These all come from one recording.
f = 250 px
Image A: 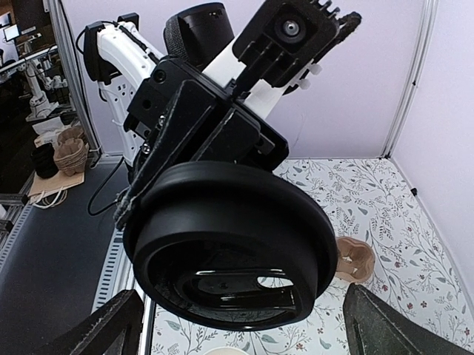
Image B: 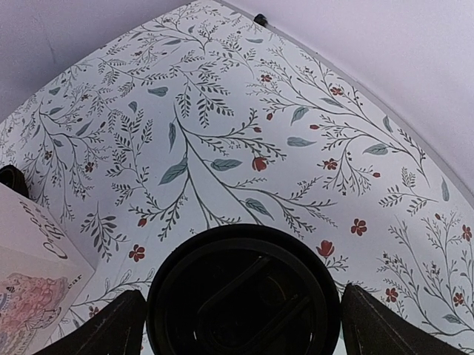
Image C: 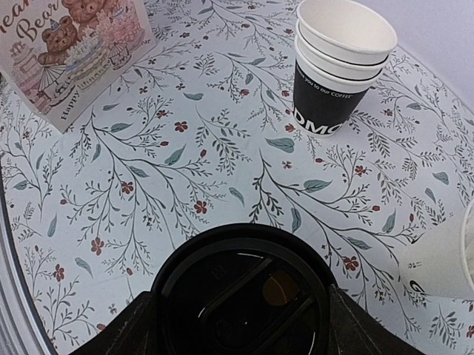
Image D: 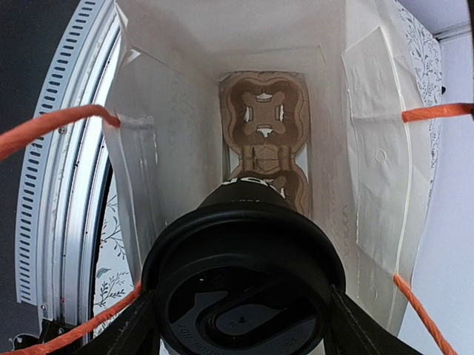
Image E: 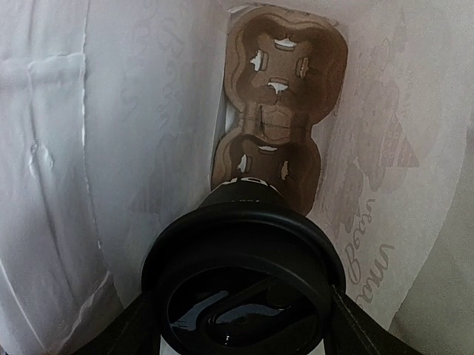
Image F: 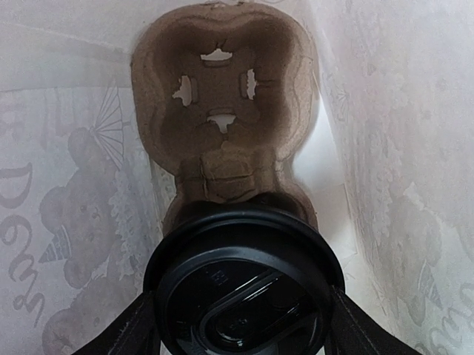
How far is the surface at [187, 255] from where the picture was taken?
approximately 0.081 metres
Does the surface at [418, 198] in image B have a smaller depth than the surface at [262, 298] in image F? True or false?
false
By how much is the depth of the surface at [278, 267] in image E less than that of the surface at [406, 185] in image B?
0.155 metres
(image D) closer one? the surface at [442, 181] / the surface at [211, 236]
the surface at [211, 236]
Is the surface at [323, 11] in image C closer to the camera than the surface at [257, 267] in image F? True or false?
false
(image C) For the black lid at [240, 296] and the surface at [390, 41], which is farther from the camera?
the surface at [390, 41]
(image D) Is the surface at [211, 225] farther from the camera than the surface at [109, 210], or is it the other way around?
the surface at [109, 210]
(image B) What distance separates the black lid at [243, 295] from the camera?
approximately 0.093 metres
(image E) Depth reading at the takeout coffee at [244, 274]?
approximately 0.082 metres
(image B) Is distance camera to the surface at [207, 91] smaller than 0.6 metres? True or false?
true
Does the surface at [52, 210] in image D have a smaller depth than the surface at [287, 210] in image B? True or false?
false
